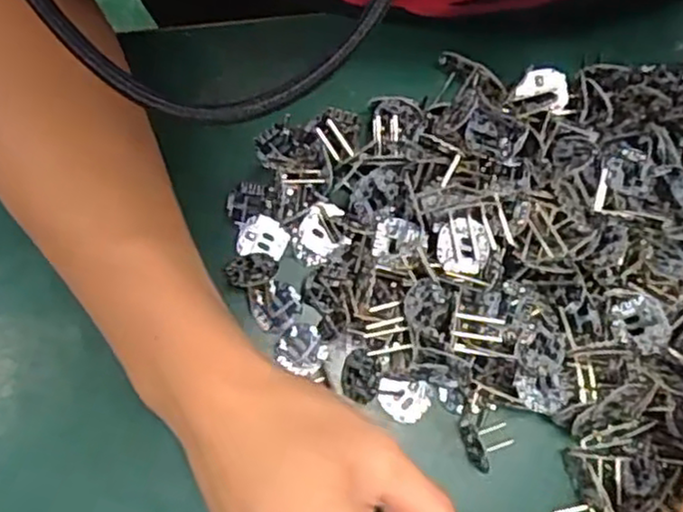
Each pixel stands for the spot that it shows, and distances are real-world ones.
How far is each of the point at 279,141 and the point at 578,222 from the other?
144 mm

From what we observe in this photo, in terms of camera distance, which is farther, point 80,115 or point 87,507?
point 87,507

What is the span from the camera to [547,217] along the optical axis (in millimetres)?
327

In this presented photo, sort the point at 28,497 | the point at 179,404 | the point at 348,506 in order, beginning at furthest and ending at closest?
the point at 28,497, the point at 179,404, the point at 348,506

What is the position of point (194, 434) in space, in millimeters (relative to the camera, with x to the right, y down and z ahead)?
(-56, 67, 267)

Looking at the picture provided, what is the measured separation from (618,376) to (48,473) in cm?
26.0

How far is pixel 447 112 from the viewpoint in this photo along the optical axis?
0.341 meters

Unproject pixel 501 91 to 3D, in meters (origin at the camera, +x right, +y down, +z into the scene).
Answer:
(0.076, -0.080, 0.357)

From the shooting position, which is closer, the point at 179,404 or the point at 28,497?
the point at 179,404

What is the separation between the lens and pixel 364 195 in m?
0.325

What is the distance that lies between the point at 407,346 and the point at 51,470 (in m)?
0.172

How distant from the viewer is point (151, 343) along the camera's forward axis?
0.271 meters

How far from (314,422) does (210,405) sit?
0.128 feet

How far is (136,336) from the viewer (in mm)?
274

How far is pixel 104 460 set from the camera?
32.3 cm

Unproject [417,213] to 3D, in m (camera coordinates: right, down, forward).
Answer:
(0.034, -0.019, 0.331)

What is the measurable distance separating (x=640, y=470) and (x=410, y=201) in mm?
152

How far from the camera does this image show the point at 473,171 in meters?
0.339

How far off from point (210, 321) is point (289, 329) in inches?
2.90

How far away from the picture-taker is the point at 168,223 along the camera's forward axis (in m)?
0.293

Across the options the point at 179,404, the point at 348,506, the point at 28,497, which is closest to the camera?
the point at 348,506

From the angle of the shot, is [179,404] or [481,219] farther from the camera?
[481,219]

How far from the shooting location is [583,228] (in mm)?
335
